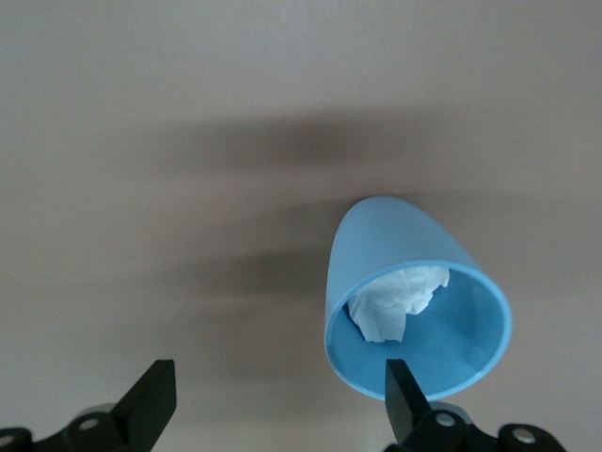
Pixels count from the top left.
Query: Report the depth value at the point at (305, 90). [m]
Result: 0.210
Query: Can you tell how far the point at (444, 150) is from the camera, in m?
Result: 0.225
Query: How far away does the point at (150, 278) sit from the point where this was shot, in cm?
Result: 26.8
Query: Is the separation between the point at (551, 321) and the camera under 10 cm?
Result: no
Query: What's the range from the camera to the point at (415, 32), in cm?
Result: 19.6
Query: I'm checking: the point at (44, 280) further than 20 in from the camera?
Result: no
